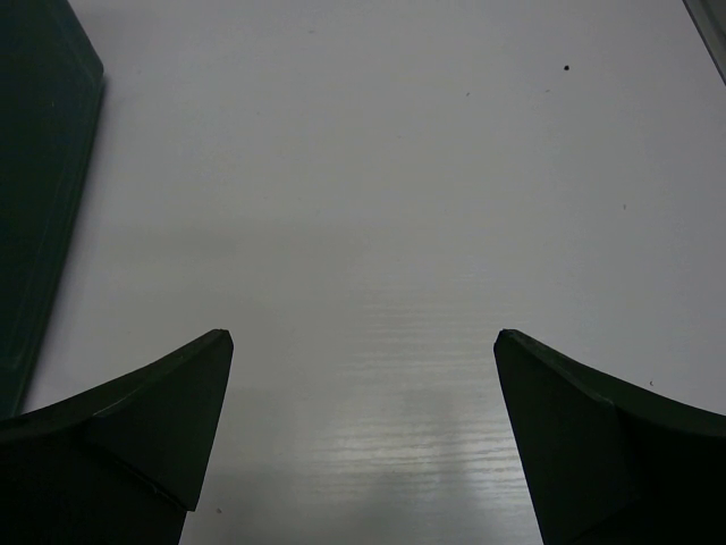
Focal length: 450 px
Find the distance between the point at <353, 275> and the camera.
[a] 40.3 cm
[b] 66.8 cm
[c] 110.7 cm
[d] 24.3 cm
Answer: [d]
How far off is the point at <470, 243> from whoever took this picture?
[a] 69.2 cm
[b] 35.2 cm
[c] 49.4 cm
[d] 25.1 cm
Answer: [d]
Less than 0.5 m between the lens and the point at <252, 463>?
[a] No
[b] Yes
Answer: [b]
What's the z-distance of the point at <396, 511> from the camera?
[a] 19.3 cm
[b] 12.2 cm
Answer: [a]
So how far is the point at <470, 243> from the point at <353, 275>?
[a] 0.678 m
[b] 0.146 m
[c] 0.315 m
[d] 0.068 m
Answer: [d]
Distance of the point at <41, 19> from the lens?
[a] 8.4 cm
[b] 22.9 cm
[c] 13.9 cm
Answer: [b]
